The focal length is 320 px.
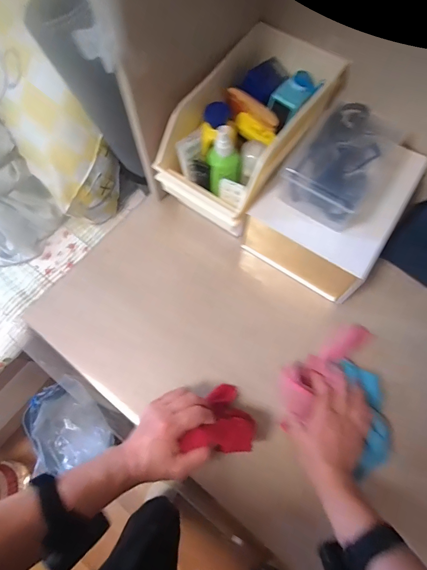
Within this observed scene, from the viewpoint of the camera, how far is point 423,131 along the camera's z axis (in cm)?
46.2

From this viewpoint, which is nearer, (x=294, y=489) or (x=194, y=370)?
(x=294, y=489)

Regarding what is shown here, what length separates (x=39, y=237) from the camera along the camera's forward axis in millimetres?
881

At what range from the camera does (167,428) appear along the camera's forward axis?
0.369 meters

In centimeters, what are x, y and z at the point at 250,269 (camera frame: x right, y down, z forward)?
(6.4, -2.6, 55.4)

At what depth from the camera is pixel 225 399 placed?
450 mm

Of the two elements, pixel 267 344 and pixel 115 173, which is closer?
pixel 267 344

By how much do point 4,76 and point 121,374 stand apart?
69.0 centimetres

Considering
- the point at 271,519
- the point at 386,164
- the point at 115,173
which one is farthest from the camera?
the point at 115,173

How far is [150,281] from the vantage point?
1.704 ft

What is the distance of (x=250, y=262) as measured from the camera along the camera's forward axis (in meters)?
0.555

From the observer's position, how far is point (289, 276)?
1.800ft

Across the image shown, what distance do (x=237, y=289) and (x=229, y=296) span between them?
1.8 cm

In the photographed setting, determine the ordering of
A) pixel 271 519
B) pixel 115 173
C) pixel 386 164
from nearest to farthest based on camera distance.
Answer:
pixel 271 519
pixel 386 164
pixel 115 173

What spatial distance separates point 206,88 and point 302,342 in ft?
1.343

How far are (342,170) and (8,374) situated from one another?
99.1cm

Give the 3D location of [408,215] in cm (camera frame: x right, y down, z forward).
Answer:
(32.9, -11.8, 54.3)

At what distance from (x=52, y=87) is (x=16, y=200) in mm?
316

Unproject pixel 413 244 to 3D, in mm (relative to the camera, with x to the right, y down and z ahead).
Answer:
(324, -65, 520)

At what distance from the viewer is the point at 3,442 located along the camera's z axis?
1101 millimetres

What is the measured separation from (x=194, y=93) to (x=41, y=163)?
0.508 metres

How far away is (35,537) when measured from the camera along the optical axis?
312 mm

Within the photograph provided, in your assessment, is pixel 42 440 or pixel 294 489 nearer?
pixel 294 489
